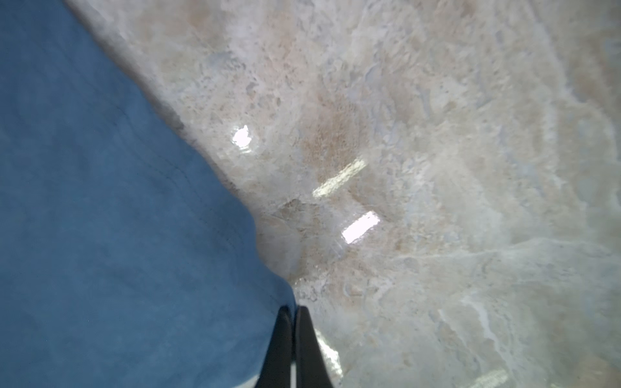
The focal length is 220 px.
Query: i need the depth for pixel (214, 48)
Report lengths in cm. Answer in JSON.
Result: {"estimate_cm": 8.4}
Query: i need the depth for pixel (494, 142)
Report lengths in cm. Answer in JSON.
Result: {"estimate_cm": 9.5}
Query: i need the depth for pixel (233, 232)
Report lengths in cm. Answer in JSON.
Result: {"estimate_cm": 10.2}
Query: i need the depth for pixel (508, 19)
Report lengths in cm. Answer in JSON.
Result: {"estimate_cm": 8.4}
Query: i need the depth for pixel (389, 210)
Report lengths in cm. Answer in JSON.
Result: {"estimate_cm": 10.1}
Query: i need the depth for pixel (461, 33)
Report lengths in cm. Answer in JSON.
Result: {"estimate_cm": 8.5}
